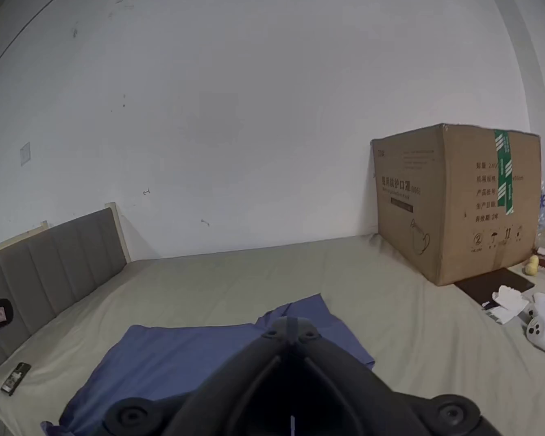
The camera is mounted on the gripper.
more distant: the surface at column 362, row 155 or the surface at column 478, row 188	the surface at column 362, row 155
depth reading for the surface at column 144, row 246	129 cm
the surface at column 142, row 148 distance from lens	116 cm
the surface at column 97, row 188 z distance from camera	123 cm
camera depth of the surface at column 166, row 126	112 cm
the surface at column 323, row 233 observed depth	119 cm
